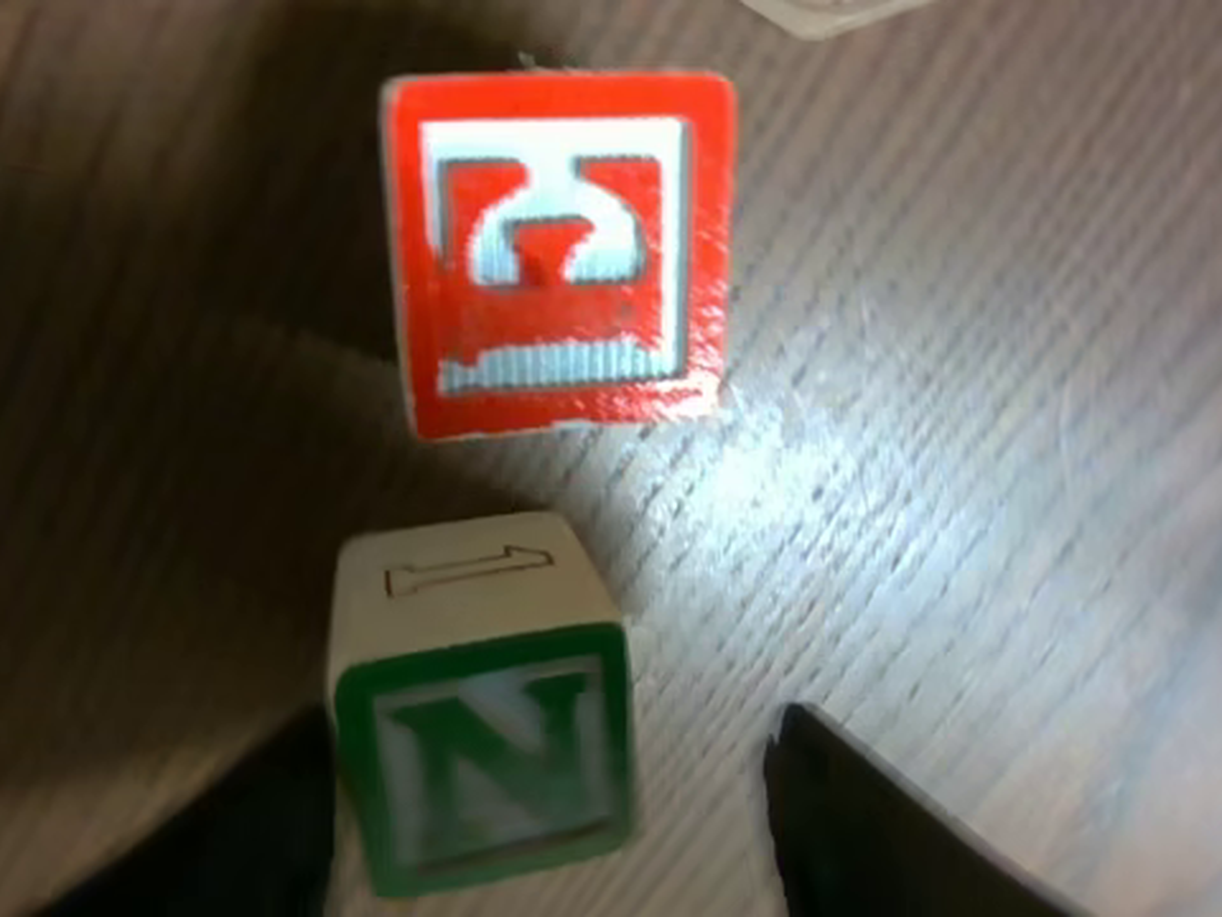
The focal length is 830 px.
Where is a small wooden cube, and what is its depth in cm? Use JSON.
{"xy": [479, 671], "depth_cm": 7.9}
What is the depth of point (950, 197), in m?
0.109
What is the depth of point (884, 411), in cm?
11.6
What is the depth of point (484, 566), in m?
0.094
